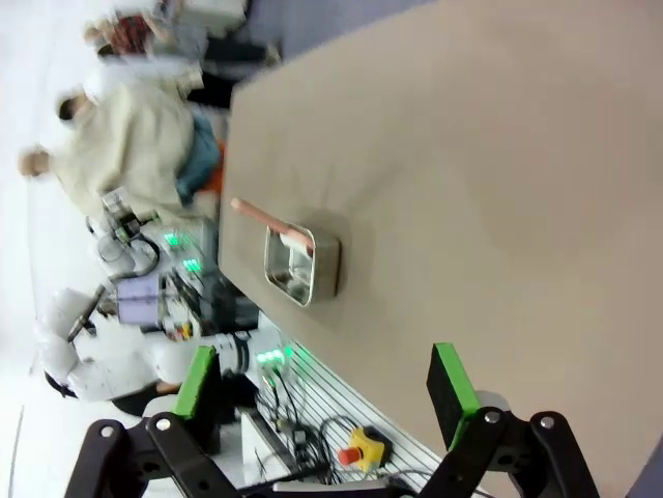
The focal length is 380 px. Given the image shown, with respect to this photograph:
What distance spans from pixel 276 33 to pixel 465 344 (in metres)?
3.011

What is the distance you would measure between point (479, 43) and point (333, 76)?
12.44 inches

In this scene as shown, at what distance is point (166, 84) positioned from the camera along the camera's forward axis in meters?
1.515

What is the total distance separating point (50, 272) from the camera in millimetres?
3114

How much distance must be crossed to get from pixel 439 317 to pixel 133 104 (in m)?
1.597

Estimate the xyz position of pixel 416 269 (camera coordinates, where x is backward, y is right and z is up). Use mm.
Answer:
(-475, 109, -18)

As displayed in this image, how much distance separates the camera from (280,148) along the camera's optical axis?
0.803 metres

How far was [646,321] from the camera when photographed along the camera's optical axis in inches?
9.25

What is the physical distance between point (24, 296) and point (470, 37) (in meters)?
4.333

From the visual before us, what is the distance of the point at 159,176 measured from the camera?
1.544 m

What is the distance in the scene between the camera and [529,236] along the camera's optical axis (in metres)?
0.339

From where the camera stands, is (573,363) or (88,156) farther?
(88,156)

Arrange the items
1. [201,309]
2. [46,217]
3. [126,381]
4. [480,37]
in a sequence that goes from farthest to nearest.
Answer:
[46,217]
[201,309]
[126,381]
[480,37]

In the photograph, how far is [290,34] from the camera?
2413 millimetres

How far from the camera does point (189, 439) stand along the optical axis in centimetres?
8.5

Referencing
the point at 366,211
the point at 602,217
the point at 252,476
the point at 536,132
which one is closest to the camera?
the point at 602,217

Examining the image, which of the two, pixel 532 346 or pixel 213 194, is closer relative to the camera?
pixel 532 346

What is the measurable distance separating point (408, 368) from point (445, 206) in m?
0.220

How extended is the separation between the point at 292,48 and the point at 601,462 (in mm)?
2772

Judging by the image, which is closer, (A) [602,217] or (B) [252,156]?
(A) [602,217]

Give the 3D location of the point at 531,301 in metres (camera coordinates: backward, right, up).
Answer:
(-0.338, 0.200, -0.046)

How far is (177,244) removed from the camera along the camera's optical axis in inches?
104.57

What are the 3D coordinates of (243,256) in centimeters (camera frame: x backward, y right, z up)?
(-100.1, -23.9, -0.3)
